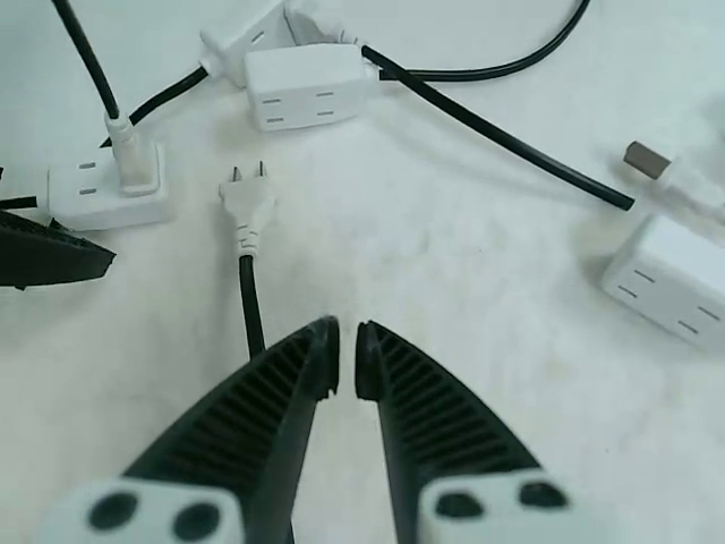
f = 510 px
> Would you say pixel (696, 311) or the white plastic outlet block near (103, 195) is farther from the camera?
white plastic outlet block near (103, 195)
> Of the two, pixel (137, 34) and pixel (398, 331), which is closest to the camera?
pixel (398, 331)
> Is distance camera to pixel (190, 269) smaller than 300 mm?
Yep
